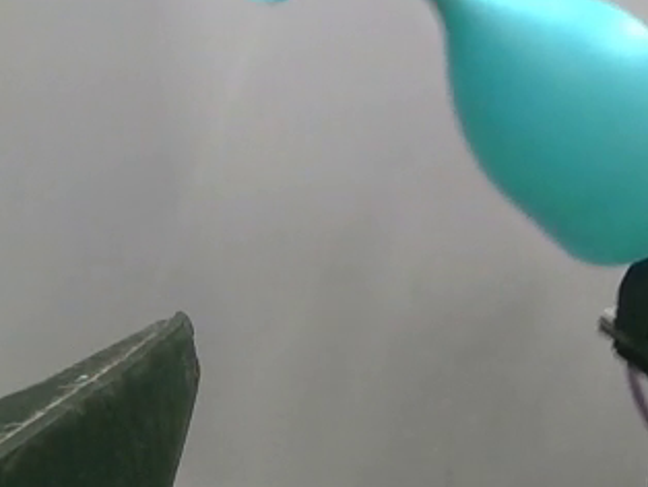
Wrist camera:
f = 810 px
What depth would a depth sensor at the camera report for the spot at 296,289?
approx. 0.801 meters
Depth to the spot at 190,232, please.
approx. 0.811 meters
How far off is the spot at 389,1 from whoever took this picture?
approx. 0.682 meters
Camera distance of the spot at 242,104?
approx. 0.751 meters
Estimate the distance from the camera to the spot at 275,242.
approx. 0.790 meters
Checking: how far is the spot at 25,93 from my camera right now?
approx. 0.811 meters
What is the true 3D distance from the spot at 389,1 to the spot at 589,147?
approx. 0.455 meters
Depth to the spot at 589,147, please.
approx. 0.262 meters
